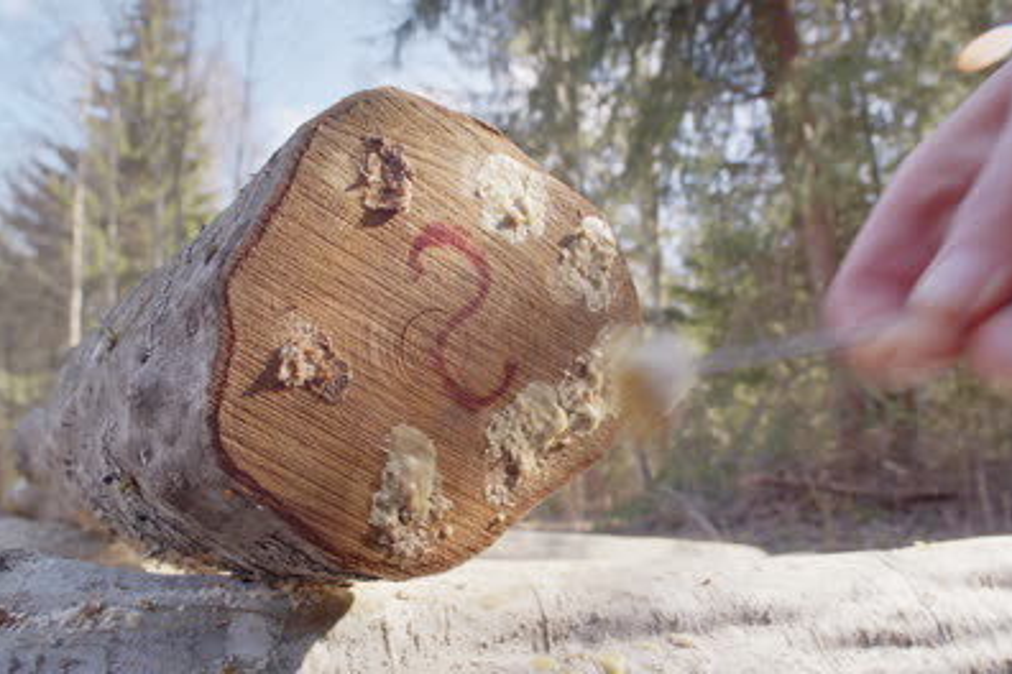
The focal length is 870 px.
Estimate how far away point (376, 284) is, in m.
0.254
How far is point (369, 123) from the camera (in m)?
0.260
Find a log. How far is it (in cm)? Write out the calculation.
Pixel: (348, 361)
Edges: (31, 509), (609, 233)
Size in pixels = √((609 − 31)² + (509 − 233)²) = 641 px
Physical size ≈ 19.0 cm
Distance from the camera = focal length × physical size / size in pixels = 870 × 19.0 / 641 = 25.8 cm
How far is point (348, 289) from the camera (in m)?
0.250
